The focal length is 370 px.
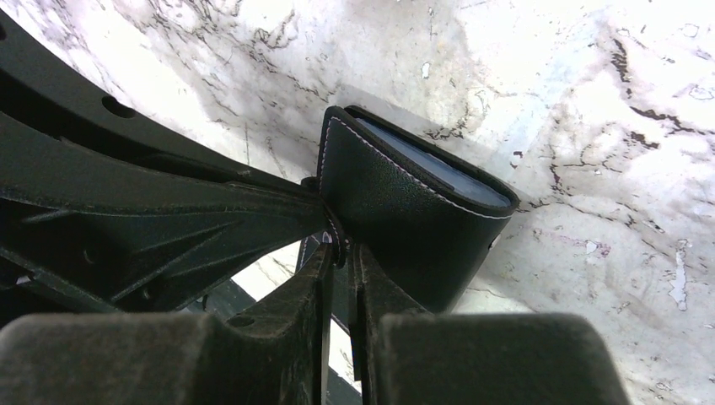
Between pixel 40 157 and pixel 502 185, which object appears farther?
pixel 502 185

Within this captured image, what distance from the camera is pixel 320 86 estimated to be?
0.148m

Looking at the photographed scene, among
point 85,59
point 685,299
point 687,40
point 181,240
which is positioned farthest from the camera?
point 85,59

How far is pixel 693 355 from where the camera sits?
10.9 centimetres

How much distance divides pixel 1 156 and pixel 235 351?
3.23 inches

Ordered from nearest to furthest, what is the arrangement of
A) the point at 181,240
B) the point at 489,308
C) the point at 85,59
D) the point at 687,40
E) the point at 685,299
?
the point at 687,40 → the point at 685,299 → the point at 181,240 → the point at 489,308 → the point at 85,59

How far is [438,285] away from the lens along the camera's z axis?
13.0cm

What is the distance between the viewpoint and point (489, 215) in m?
0.109

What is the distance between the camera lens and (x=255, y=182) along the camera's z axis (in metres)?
0.134

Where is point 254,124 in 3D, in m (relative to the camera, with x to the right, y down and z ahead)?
(-0.054, -0.041, 0.185)

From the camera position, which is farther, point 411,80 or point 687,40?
point 411,80

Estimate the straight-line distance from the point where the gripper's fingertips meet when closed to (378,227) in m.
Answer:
0.022

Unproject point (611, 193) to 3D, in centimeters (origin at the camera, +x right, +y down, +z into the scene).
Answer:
(7.1, -0.3, 10.2)

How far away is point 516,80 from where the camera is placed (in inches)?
4.09

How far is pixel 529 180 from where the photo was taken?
0.115 m

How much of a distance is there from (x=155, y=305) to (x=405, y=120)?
0.117 m

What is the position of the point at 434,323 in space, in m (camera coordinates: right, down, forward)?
(0.007, 0.011, 0.033)

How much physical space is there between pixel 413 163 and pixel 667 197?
2.70 inches

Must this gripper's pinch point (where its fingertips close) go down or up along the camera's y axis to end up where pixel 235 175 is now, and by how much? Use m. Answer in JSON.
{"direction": "up", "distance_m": 0.029}

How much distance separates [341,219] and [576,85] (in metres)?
0.091

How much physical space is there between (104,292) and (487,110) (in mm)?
135

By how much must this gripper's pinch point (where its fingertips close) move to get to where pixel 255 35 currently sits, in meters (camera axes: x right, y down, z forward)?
(-0.039, -0.091, 0.008)

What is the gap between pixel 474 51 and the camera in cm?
10.7

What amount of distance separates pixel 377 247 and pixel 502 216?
0.158ft

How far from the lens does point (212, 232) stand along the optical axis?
130 mm

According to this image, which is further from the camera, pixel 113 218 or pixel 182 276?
pixel 182 276

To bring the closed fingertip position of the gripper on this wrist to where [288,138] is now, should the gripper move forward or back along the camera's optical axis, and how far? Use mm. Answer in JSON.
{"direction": "forward", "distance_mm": 25}
